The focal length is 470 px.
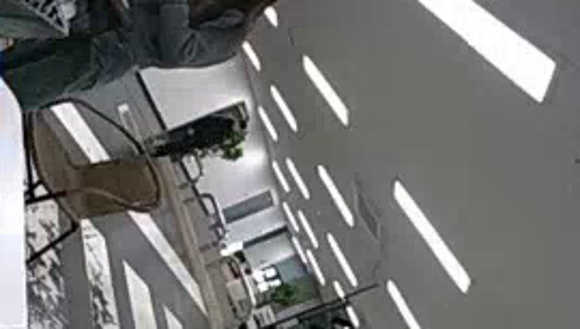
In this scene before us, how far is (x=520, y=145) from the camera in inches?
114.61

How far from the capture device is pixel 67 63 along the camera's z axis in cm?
142.0

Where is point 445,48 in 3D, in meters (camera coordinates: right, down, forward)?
(1.027, -0.773, 3.260)

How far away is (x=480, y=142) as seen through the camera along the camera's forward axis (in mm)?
3280

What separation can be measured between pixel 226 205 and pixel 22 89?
5.979 meters

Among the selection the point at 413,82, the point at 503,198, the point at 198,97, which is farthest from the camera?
the point at 198,97

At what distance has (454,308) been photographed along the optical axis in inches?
178.91

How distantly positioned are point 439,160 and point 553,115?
1.315m

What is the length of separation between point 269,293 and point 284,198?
1.505 m

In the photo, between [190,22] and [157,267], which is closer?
[190,22]

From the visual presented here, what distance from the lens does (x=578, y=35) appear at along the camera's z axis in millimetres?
2266

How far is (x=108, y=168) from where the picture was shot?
2014 millimetres

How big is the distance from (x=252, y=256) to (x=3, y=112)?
6.773 m

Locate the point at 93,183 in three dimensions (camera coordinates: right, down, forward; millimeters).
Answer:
(-811, 80, 1847)

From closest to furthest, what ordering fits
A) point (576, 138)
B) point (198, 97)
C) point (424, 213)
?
point (576, 138) → point (424, 213) → point (198, 97)

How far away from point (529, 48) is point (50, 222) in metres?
2.707

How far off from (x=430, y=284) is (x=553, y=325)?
1.710 meters

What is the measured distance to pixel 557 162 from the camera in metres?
2.686

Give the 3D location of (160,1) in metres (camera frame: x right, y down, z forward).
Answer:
(-0.444, -0.555, 1.566)

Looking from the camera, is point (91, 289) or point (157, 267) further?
point (157, 267)

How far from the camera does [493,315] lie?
3.916 metres

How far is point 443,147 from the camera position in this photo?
147.76 inches

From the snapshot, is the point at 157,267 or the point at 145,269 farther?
the point at 157,267
